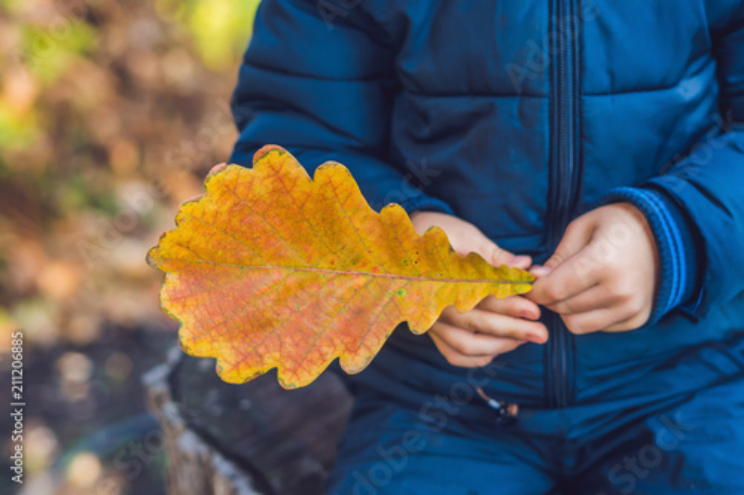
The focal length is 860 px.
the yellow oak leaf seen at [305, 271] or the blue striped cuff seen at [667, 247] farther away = the blue striped cuff
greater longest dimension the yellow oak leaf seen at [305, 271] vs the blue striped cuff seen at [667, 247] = the yellow oak leaf
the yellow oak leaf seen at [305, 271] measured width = 11 centimeters
